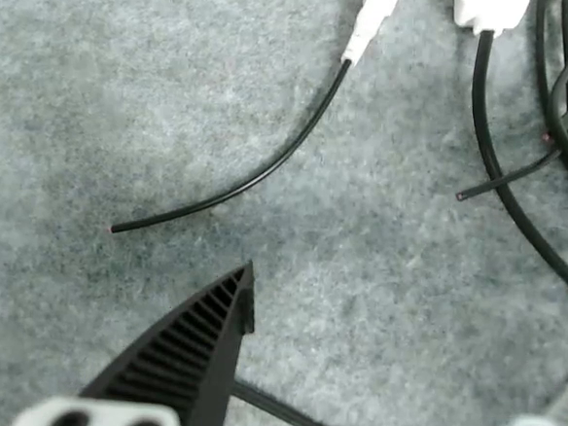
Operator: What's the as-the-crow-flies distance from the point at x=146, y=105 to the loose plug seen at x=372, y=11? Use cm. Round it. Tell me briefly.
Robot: Roughly 11 centimetres.
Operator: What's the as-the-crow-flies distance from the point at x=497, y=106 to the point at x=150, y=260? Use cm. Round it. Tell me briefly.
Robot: Roughly 16 centimetres.
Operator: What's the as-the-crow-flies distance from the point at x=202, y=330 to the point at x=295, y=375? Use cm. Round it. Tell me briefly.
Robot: Roughly 7 centimetres.
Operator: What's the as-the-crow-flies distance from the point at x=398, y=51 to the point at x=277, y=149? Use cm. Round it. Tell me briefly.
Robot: Roughly 7 centimetres.
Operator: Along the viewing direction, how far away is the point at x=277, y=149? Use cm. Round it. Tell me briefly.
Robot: It's about 19 centimetres away.
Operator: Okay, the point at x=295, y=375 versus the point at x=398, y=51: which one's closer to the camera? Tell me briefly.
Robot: The point at x=295, y=375 is nearer.
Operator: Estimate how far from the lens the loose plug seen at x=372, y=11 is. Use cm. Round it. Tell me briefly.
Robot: I'd say 19 centimetres.
